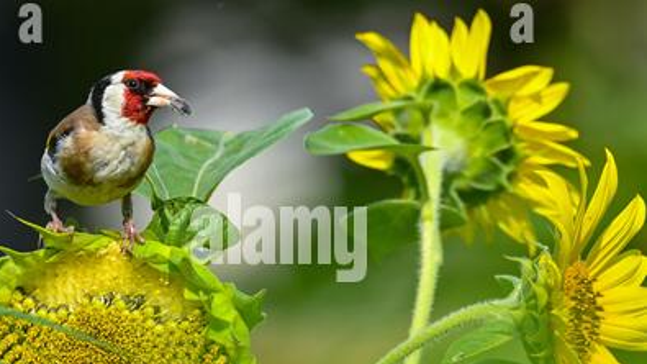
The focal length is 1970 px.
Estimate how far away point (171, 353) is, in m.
0.568
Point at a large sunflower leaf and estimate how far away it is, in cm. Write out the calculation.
Location: (208, 156)
Edge pixels: (138, 187), (312, 115)
Span in the image = sqrt((312 - 138)^2 + (187 - 115)^2) = 188 px
Real span ≈ 6.0 cm
Depth = focal length * real span / span in the image = 1970 * 6.0 / 188 = 62.9 cm
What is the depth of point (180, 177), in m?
0.620
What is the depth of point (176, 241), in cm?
57.0
